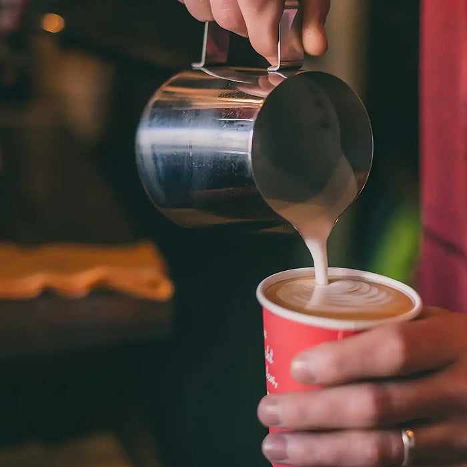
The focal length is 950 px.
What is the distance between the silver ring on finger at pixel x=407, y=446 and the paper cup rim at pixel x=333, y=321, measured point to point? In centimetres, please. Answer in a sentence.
They're about 7.5 cm apart.
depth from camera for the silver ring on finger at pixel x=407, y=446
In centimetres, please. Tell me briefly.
Roughly 47.9 cm.
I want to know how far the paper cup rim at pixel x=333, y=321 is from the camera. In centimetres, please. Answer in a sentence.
I'd say 47.1 cm.
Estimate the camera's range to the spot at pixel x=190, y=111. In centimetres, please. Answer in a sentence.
The depth is 54.6 cm.
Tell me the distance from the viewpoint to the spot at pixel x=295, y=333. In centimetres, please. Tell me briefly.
Maybe 48.4 cm.
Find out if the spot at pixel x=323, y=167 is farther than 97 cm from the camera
No.
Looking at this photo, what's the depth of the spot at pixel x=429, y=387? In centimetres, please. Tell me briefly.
Looks like 48.1 cm.
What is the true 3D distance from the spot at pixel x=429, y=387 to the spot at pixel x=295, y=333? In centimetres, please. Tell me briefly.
~7.3 cm
